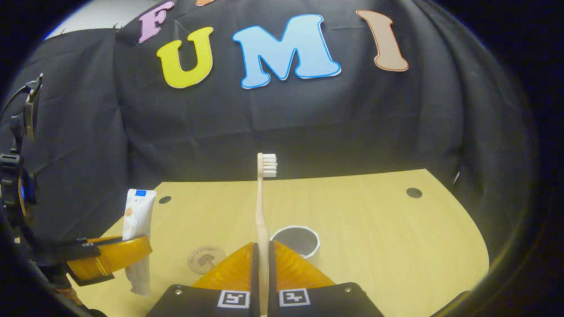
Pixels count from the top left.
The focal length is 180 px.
- Which has the larger depth value, point x=125, y=192 or point x=316, y=137?
= point x=125, y=192
- I want to know how far point x=172, y=289 is from the camera. Use cm.
= 5.2
- Find the distance between point x=194, y=71 and the camera. Use cm.
= 60.5
- Estimate depth: point x=187, y=69. Use cm.
= 60.5
- What's the distance to point x=182, y=166 from the camera position in cm?
= 79.2
